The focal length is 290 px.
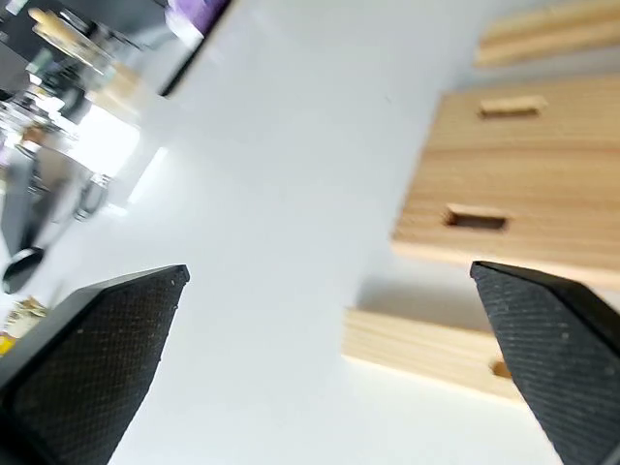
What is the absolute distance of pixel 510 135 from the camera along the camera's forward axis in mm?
189

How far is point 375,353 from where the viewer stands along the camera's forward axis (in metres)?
0.190

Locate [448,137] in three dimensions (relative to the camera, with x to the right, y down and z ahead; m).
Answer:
(0.091, -0.081, 0.210)

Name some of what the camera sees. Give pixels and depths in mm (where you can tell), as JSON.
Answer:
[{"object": "white table", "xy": [292, 145]}, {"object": "seat board", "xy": [542, 165]}, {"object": "black strip", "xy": [180, 73]}, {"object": "wooden leg", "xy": [417, 352], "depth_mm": 178}]

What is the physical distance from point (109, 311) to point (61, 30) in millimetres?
1257

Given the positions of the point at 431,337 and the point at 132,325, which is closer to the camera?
the point at 132,325

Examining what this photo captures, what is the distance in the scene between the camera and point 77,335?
0.178 feet

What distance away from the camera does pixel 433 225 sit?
19.3 centimetres

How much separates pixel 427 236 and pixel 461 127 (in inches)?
3.31

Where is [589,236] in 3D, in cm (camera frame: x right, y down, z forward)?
(13.9, -0.7, 15.2)

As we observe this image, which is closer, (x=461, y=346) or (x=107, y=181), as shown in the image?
(x=461, y=346)

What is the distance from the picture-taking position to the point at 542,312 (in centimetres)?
6.3

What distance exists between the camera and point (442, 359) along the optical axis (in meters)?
0.170

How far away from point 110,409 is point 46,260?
666 mm

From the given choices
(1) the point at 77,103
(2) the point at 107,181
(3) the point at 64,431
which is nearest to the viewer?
(3) the point at 64,431

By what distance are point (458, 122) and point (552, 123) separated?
0.179 ft

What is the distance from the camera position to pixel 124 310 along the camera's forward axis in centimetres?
6.6

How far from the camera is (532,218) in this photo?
0.167m
